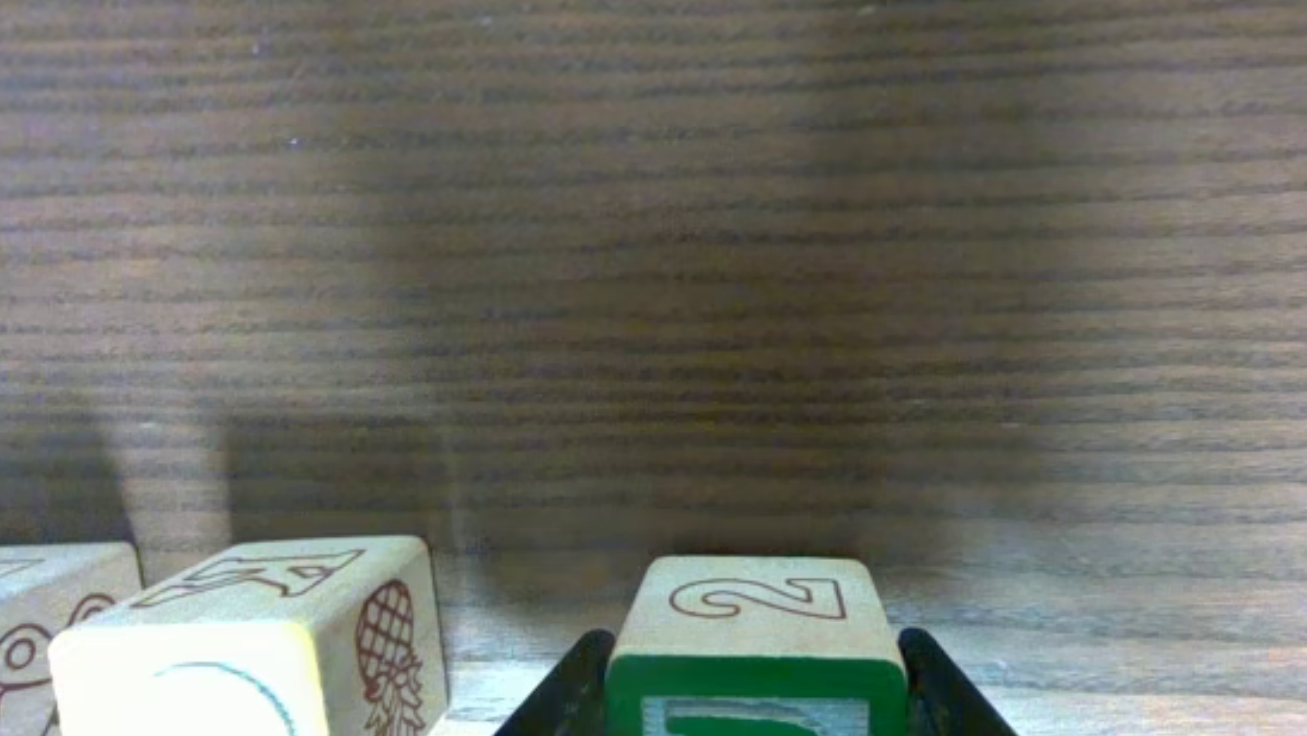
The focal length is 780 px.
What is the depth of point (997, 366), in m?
0.106
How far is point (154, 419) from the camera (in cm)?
11.0
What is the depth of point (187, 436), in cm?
11.0
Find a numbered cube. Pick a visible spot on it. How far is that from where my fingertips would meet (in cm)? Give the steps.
Where the fingertips would meet: at (732, 680), depth ≈ 9.5 cm
Numbered cube: at (758, 679), depth ≈ 7.6 cm
Ahead = object depth − fingertip depth = 7.6 − 9.5 = -1.9 cm
Right of the fingertips ≈ 0.3 cm
Down from the fingertips ≈ -0.7 cm
Distance = √(ahead² + right² + down²) = √((-1.9)² + 0.3² + (-0.7)²) = 2.0 cm
